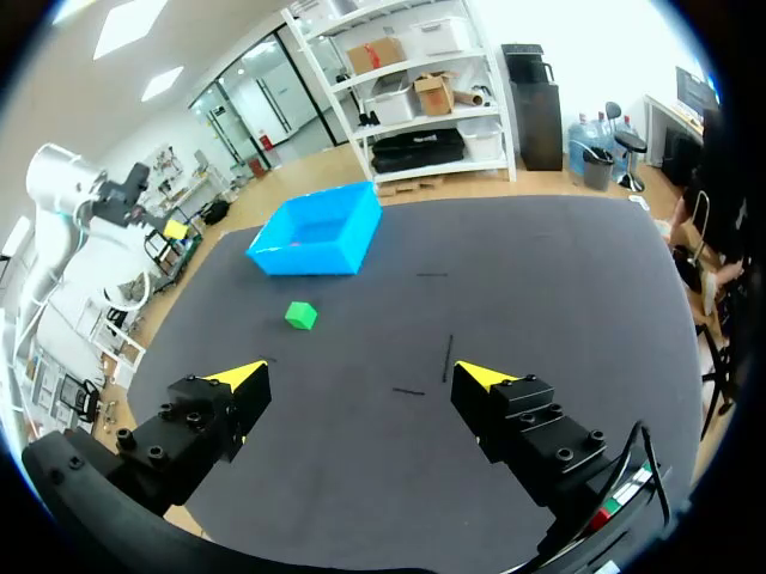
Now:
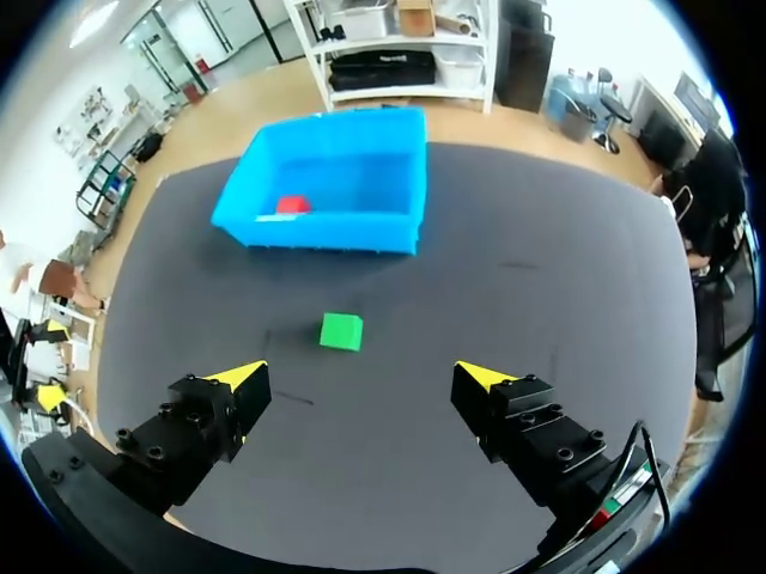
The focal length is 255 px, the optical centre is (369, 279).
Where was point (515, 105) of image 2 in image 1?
[539, 168]
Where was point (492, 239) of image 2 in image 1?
[413, 261]
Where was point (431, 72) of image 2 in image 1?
[459, 148]
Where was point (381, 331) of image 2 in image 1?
[327, 319]
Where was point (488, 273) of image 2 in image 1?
[404, 283]
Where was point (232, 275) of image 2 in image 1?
[258, 292]
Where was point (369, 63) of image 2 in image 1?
[405, 146]
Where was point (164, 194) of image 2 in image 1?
[225, 244]
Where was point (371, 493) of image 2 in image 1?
[292, 431]
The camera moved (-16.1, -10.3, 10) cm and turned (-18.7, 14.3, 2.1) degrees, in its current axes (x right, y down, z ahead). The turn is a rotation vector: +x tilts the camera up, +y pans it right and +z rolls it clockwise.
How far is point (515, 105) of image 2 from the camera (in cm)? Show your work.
Same point in image 1: (539, 168)
Lens distortion: too large to triangulate
Depth by eye: about 126.1 cm
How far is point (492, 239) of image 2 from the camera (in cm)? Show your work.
Same point in image 1: (413, 261)
Lens distortion: too large to triangulate
Depth by eye: about 24.9 cm
